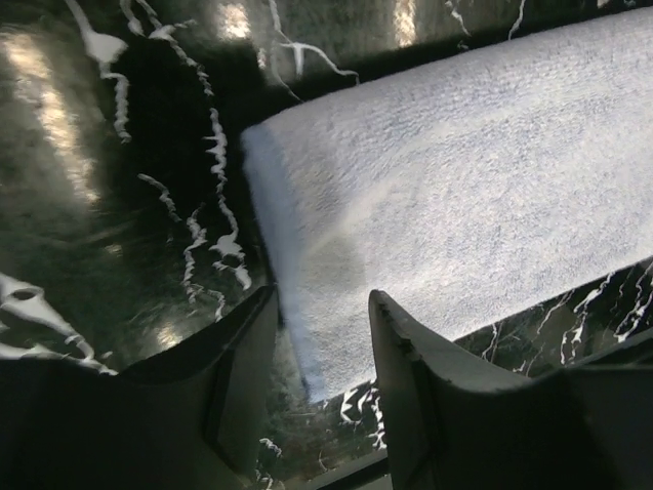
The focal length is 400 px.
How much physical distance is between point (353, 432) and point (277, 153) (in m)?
0.20

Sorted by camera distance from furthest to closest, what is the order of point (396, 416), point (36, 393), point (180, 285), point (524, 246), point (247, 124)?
point (524, 246)
point (180, 285)
point (247, 124)
point (396, 416)
point (36, 393)

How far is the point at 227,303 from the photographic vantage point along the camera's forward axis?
159mm

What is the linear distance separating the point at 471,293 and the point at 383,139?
0.09m

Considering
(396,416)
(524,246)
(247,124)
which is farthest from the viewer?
(524,246)

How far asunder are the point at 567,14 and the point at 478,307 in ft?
0.39

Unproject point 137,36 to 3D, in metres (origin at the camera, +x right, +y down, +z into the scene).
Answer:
(-0.049, -0.054, 0.103)

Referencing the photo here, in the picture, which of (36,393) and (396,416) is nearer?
(36,393)

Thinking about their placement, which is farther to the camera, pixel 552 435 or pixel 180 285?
pixel 180 285

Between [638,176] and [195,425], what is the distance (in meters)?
0.21

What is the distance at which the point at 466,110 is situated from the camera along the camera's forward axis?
0.13m

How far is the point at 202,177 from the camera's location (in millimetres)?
129

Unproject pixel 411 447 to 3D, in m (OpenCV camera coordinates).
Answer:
(0.018, 0.044, 0.085)

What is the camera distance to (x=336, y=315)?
15.6cm

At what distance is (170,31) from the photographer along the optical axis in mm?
105

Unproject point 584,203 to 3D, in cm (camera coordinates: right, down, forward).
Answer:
(11.5, -1.8, 17.5)

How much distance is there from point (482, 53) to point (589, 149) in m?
0.07

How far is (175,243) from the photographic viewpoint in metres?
0.14

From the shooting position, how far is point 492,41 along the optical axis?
14.0 cm

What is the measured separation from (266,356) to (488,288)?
0.340 ft

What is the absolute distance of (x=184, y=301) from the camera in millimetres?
151

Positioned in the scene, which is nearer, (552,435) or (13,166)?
(552,435)

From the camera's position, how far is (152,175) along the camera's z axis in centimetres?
12.3
